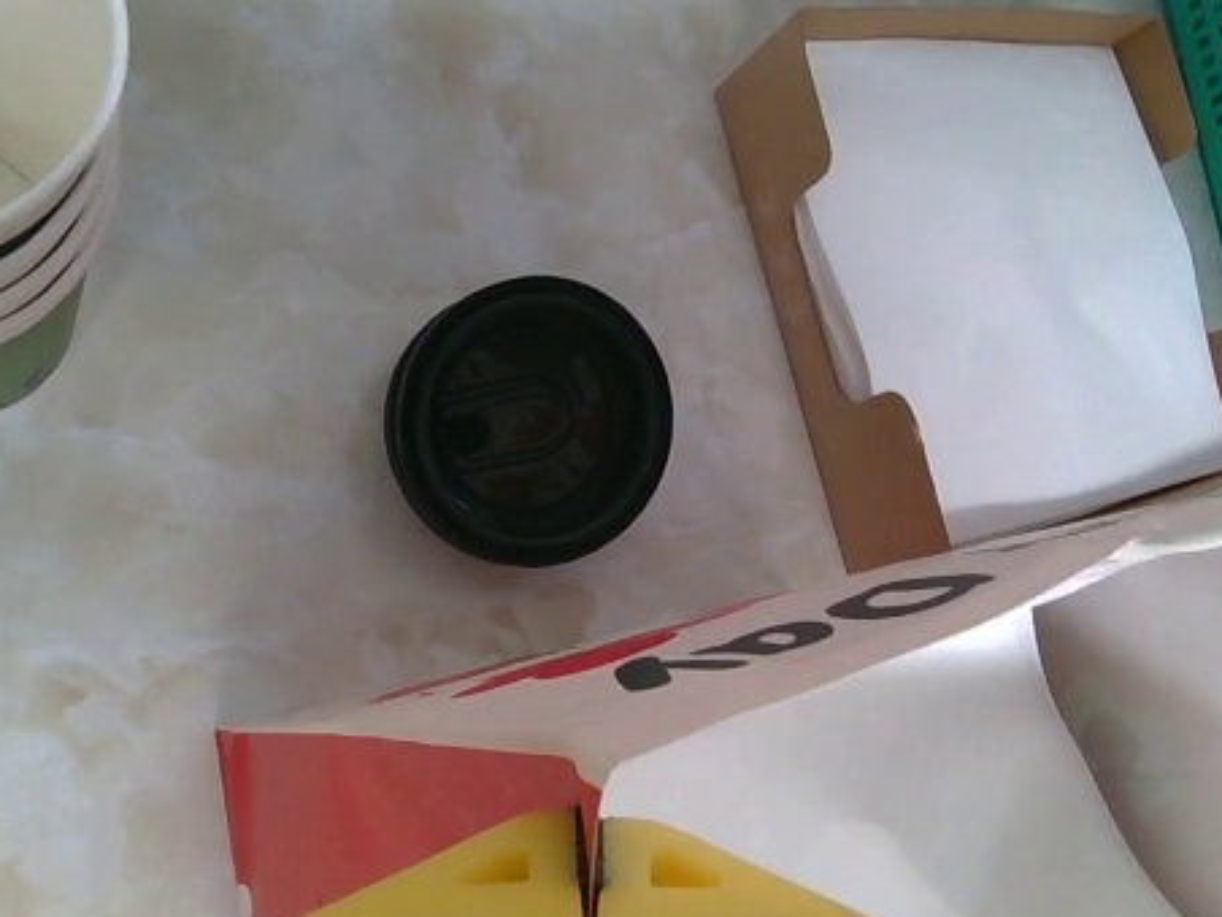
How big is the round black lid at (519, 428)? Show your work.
Real size ≈ 9.2 cm
Opposite edges: (401, 488), (657, 360)
Size in pixels = √((657 - 401)² + (488 - 360)²) = 286 px
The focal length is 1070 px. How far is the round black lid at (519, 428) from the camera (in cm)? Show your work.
Depth = focal length · real size / size in pixels = 1070 · 9.2 / 286 = 34.4 cm
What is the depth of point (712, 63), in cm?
43.4
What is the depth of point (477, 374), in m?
0.334
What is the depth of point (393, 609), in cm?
33.9
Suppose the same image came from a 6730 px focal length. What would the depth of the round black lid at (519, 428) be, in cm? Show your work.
Depth = focal length · real size / size in pixels = 6730 · 9.2 / 286 = 216.5 cm
